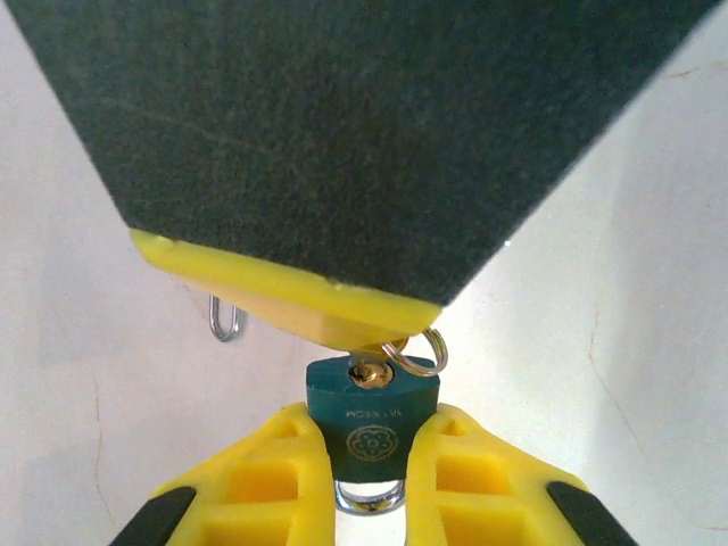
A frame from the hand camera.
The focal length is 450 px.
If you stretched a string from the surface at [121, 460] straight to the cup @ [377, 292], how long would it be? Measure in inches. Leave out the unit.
Not in this picture

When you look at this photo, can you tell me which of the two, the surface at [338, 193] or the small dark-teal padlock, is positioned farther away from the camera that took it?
small dark-teal padlock

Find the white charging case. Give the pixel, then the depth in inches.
Can't see any white charging case

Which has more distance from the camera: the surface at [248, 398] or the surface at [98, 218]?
surface at [98, 218]

